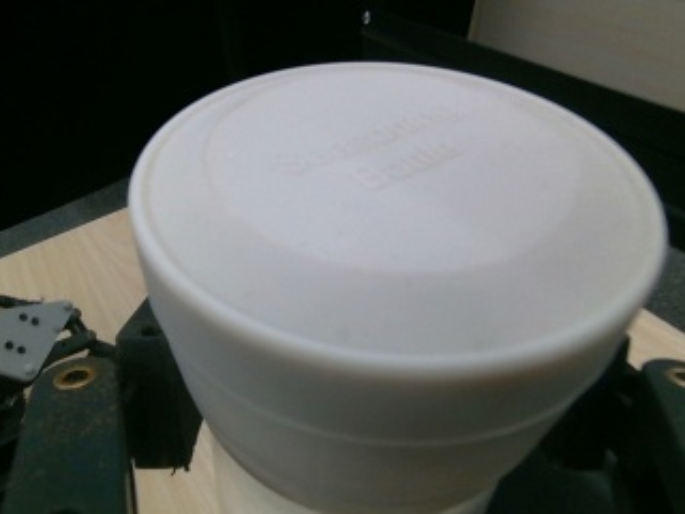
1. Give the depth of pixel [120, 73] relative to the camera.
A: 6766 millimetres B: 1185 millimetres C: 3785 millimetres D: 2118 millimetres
B: 1185 millimetres
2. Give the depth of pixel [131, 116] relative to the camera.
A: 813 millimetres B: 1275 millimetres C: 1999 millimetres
B: 1275 millimetres
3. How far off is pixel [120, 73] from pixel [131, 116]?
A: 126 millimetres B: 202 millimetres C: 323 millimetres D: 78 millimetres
A: 126 millimetres
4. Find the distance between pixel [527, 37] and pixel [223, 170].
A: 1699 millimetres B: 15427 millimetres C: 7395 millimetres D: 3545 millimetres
A: 1699 millimetres
